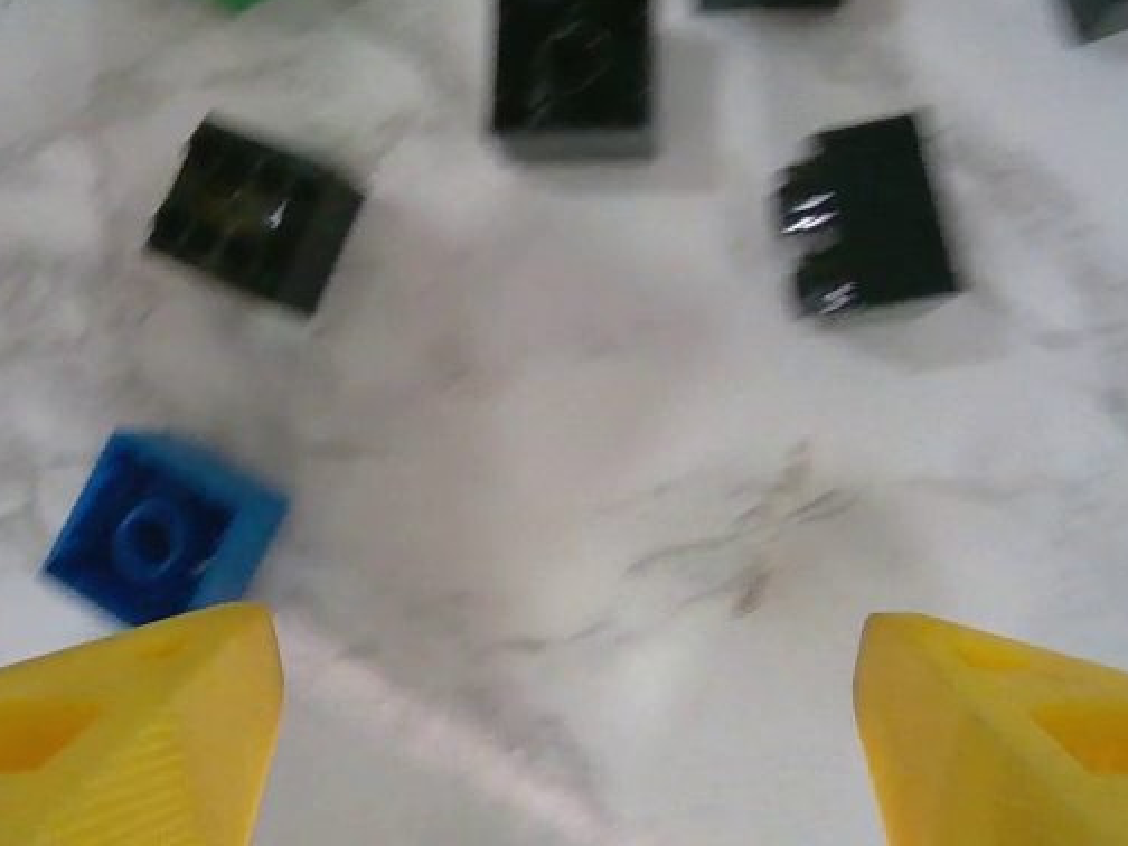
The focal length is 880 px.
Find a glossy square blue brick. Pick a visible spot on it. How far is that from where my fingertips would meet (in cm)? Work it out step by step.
Where the fingertips would meet: pixel (569, 656), depth ~ 9.3 cm
Glossy square blue brick: pixel (168, 531), depth ~ 17.4 cm
Forward = object depth - fingertip depth = 17.4 - 9.3 = 8.1 cm
Right of the fingertips ~ -7.9 cm
Down from the fingertips ~ 0.7 cm
Distance = sqrt(forward**2 + right**2 + down**2) = sqrt(8.1**2 + (-7.9)**2 + 0.7**2) = 11.3 cm
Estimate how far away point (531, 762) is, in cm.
17.0
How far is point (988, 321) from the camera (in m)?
0.169
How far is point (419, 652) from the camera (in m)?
0.176
